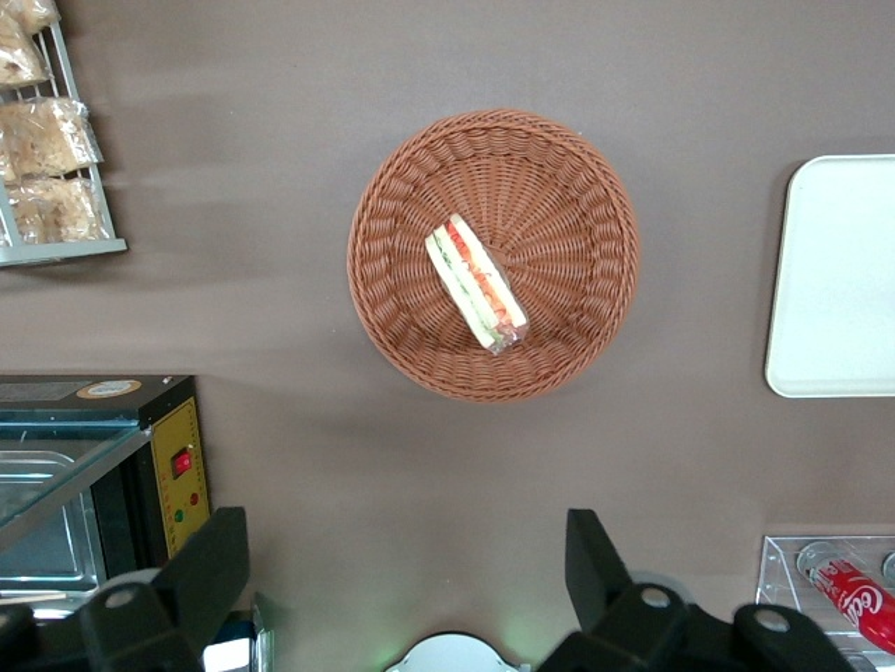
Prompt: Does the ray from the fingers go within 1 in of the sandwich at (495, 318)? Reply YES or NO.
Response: NO

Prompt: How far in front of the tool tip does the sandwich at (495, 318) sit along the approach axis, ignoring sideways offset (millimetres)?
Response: Roughly 339 mm

